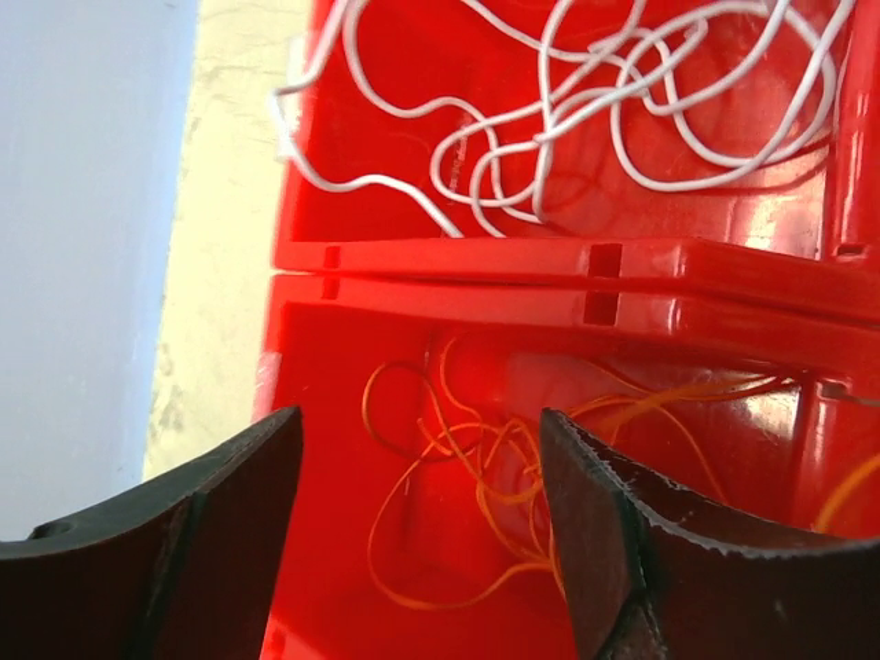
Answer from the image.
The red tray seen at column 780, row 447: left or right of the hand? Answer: Right, I think.
